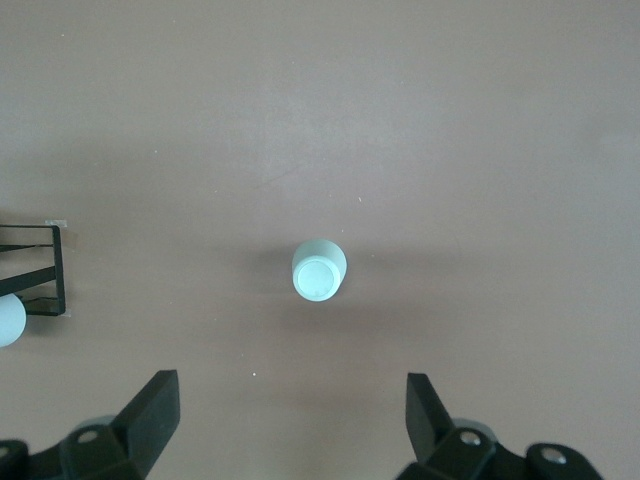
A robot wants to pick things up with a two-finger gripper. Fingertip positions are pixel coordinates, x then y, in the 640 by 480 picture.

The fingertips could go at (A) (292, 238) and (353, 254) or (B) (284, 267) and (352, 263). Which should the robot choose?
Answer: B

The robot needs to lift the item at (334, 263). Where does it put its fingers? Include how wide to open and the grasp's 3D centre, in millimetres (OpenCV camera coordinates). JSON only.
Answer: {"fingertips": [[287, 262], [348, 275]], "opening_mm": 80, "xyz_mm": [-6, 35, 491]}

